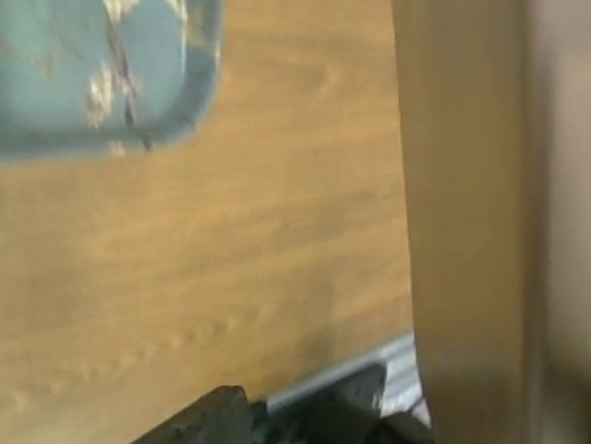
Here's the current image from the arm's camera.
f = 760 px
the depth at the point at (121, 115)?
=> roughly 442 millimeters
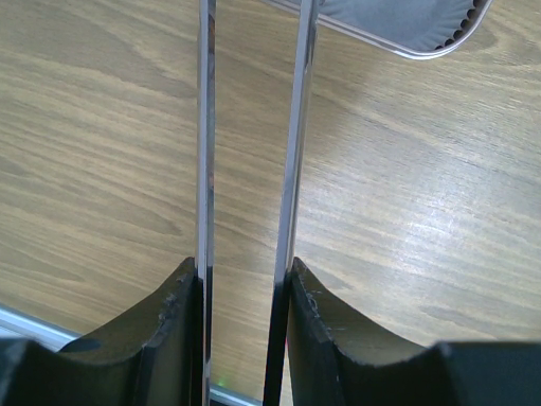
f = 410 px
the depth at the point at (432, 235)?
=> roughly 268 millimeters
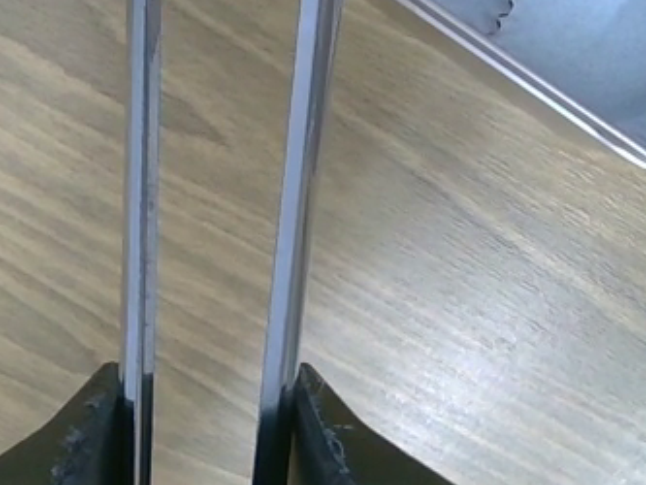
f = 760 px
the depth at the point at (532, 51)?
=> roughly 234 millimeters
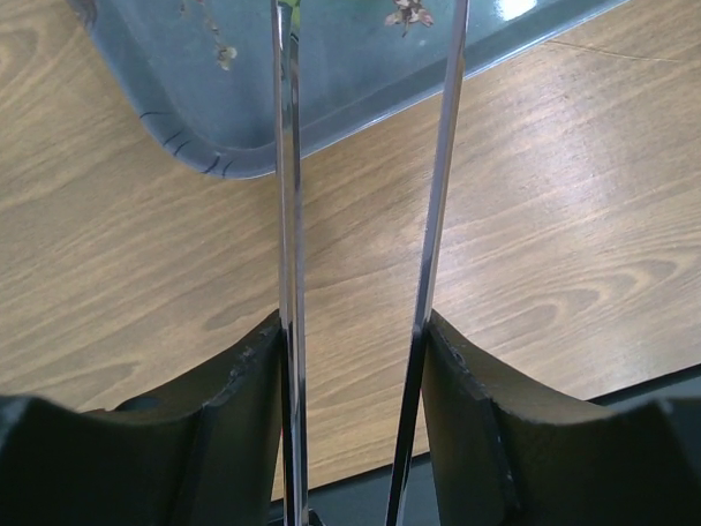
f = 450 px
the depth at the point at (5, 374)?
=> roughly 279 millimeters
